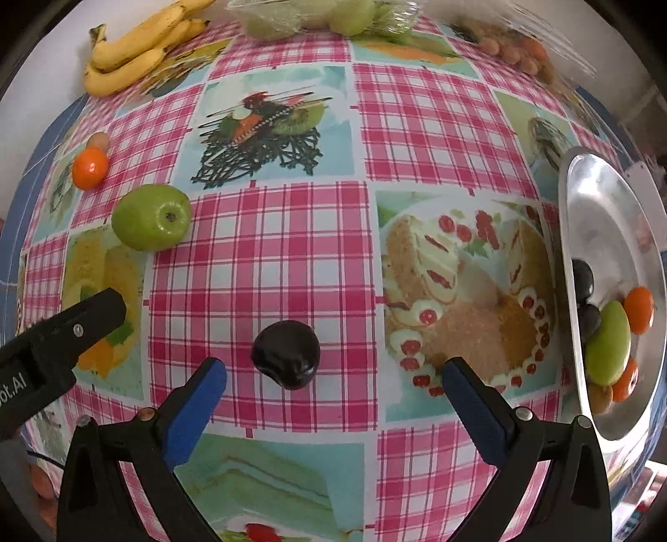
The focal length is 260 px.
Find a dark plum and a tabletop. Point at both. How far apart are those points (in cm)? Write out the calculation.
Dark plum: pixel (285, 354), depth ≈ 9.1 cm
Tabletop: pixel (267, 250), depth ≈ 12.0 cm
Gap across the image ≈ 4.5 cm
Depth gap = 12.0 − 9.1 = 2.9 cm
Straight-line distance = √(gap across the image² + depth gap²) = √(4.5² + 2.9²) = 5.4 cm
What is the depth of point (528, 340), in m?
0.11
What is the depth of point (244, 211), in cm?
12.4
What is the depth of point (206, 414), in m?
0.08
